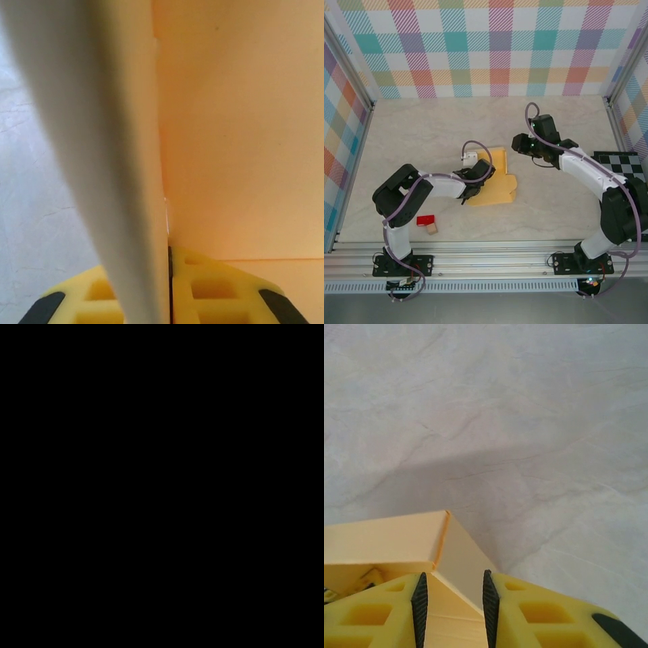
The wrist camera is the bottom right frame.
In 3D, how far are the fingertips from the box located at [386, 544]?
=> 97 millimeters
